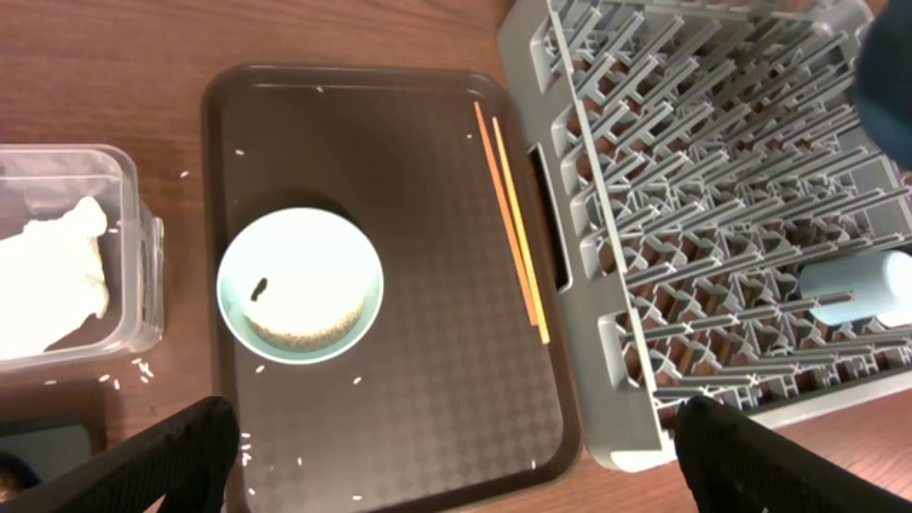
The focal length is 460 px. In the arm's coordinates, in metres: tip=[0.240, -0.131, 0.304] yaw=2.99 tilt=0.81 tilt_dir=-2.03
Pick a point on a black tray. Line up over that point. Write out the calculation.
Black tray: pixel (448, 433)
Going straight down, the gripper lands at: (341, 406)
Offset right in the image ≈ 0.090 m
Offset up in the image ≈ -0.022 m
Image right, in the arm's axes = (cos(yaw), sin(yaw)) = (cos(2.99), sin(2.99)) = (-0.989, 0.151)
Image up, in the arm's axes = (-sin(yaw), cos(yaw)) = (-0.151, -0.989)
Move = offset right × image right + offset up × image up = 0.090 × (-0.989, 0.151) + (-0.022) × (-0.151, -0.989) = (-0.086, 0.035) m
Goal = tip + move = (0.240, -0.131) + (-0.086, 0.035) = (0.154, -0.096) m
Distance to move = √((-0.086)² + 0.035²) = 0.093 m
Lined up before the move (within 0.02 m)? 0.093 ≥ 0.02, so no
